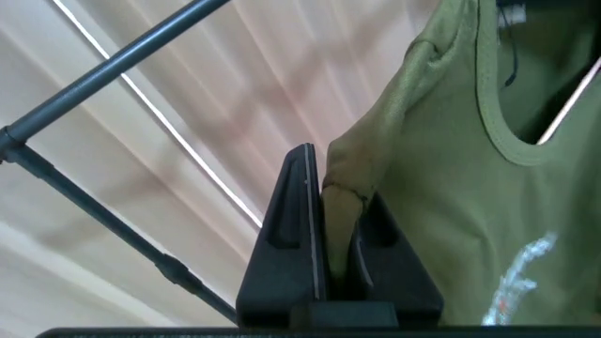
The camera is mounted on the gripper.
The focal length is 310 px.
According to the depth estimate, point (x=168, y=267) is 48.8 cm from the camera.
